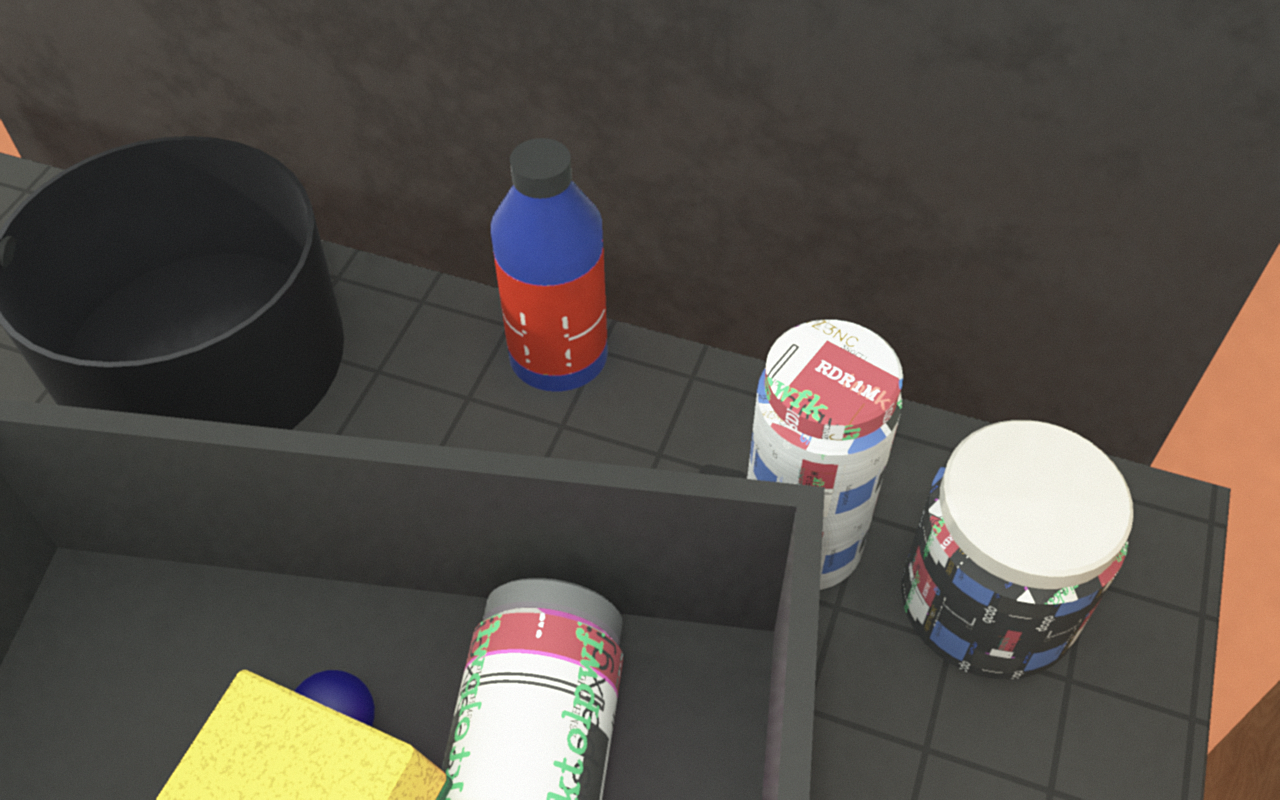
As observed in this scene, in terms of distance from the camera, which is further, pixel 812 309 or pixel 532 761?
pixel 812 309

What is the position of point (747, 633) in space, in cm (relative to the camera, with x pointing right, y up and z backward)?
(5.4, -11.7, -61.3)

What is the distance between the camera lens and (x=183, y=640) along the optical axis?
61.2cm

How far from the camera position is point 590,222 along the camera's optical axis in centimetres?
63.2

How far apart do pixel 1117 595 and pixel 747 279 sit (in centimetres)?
40.7

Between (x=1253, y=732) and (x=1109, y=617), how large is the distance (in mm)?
296

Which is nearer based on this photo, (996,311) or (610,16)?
(610,16)

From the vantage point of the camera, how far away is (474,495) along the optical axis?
21.55 inches

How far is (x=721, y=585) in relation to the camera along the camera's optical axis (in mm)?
583

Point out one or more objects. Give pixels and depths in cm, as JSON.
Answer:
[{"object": "bottle", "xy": [550, 271], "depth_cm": 62.9}]

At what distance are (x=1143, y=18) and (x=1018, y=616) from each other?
351mm

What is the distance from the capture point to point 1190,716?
1.929 feet

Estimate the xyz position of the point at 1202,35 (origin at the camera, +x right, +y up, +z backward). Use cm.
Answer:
(30.8, 20.0, -67.1)

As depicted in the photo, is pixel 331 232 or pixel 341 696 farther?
pixel 331 232

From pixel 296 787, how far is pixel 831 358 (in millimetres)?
281

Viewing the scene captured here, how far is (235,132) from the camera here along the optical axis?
3.377ft

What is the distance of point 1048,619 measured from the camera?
1.785ft

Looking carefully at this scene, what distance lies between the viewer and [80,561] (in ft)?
2.100
